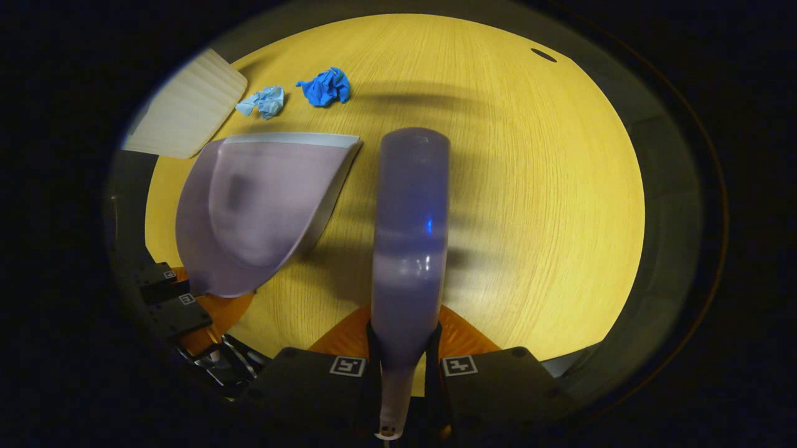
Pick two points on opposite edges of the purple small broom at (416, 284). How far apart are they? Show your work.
Physical span ~ 3.4 cm
Edges: (372, 282), (442, 286)
Span in the image = sqrt((442 - 372)**2 + (286 - 282)**2) = 70 px
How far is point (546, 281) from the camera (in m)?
0.127
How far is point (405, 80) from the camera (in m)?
0.139
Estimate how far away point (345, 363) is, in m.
0.062
